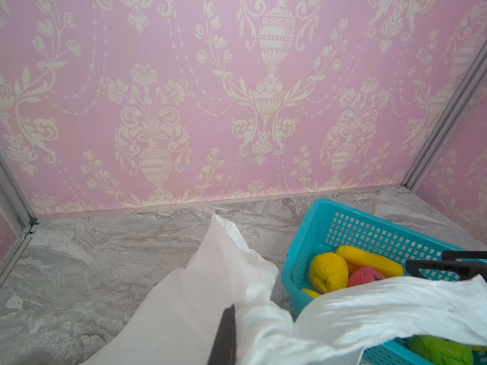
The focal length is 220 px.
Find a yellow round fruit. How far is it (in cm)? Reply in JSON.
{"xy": [329, 269], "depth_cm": 43.7}
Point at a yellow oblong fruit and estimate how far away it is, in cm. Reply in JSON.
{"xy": [358, 258], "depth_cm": 47.2}
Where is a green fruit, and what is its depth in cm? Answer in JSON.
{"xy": [447, 354], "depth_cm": 32.8}
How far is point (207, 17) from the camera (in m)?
0.437
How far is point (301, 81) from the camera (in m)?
0.551
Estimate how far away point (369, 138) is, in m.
0.700
